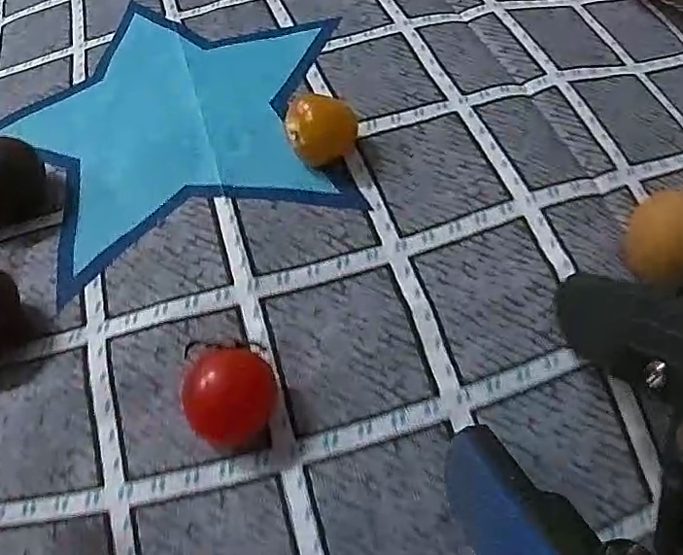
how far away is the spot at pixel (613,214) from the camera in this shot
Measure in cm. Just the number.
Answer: 16.0
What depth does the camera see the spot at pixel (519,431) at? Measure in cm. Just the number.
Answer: 12.9
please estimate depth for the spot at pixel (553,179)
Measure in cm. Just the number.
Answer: 16.5
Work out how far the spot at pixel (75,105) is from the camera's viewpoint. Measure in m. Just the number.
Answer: 0.188
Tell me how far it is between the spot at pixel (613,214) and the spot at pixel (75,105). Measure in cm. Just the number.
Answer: 17.8
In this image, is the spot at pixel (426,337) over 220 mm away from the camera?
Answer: no
